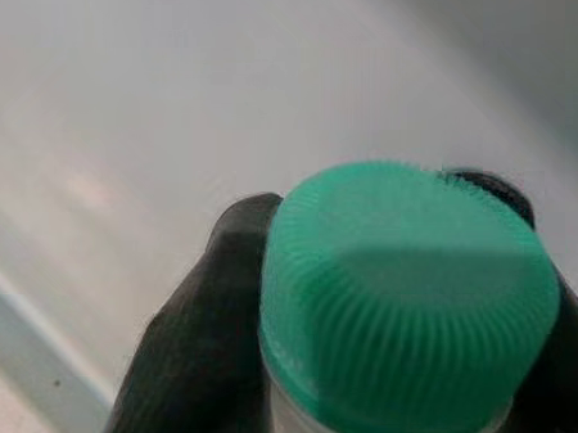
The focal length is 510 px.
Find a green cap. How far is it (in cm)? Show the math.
Pixel: (383, 229)
Opposite edges: (264, 270), (541, 348)
Apparent size = sqrt((541 - 264)^2 + (348 - 270)^2) = 288 px
True size ≈ 3.3 cm
Depth = focal length * true size / apparent size = 510 * 3.3 / 288 = 5.8 cm
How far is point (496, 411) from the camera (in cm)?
5.9
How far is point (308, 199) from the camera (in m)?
0.066
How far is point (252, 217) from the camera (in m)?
0.073
